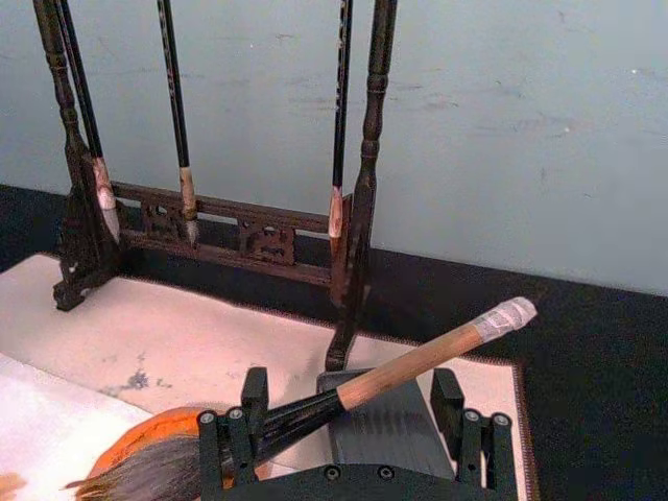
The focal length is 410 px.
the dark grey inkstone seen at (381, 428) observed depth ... 216 mm.
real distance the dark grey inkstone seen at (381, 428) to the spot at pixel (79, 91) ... 312 mm.
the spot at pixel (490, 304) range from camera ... 396 mm.
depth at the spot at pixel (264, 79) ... 434 mm.
